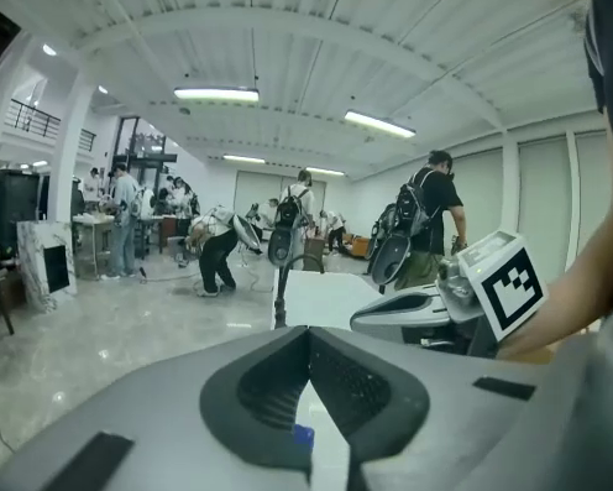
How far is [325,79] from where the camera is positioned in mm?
2013

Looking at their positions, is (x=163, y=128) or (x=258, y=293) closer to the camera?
(x=258, y=293)

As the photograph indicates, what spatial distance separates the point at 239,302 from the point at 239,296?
0.505 ft

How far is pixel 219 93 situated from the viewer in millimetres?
1909

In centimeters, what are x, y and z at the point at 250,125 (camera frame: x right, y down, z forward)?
(-124.4, -263.2, 356.3)

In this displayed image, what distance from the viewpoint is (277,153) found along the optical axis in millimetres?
4777

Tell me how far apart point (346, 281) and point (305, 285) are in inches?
15.30

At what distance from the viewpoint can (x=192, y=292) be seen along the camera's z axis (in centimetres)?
215.6

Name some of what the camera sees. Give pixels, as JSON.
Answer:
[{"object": "blue cap", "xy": [302, 434]}]

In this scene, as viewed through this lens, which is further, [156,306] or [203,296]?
[203,296]

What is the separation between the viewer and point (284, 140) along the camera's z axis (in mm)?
4229

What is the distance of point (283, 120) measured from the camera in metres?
3.29

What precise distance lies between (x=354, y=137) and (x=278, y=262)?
10.653 feet

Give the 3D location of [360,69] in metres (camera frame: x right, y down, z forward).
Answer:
(0.672, -2.173, 1.724)

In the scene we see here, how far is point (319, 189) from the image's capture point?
17.035ft

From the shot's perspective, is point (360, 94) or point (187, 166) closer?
point (360, 94)

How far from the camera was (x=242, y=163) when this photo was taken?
16.224 ft

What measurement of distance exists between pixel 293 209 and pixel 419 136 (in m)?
3.05
